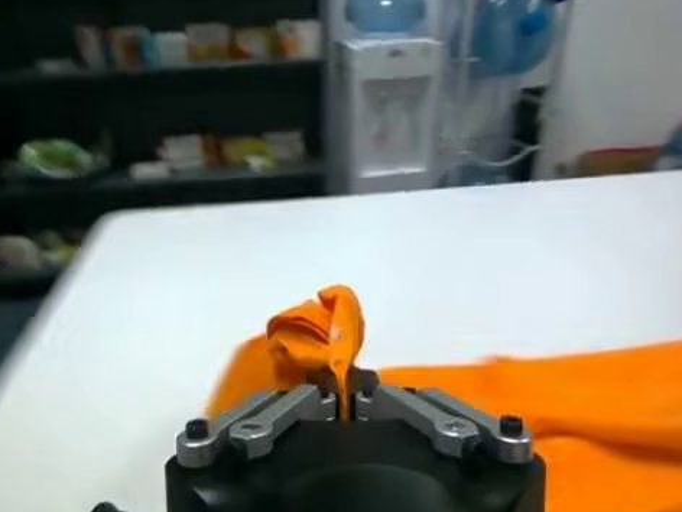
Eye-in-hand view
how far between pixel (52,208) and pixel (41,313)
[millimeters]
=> 421
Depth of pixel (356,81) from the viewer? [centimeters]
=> 153.8
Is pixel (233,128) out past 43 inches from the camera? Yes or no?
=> Yes.
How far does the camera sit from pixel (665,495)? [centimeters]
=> 27.4
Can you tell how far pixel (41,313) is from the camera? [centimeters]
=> 178.3
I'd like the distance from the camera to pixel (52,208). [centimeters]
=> 186.1
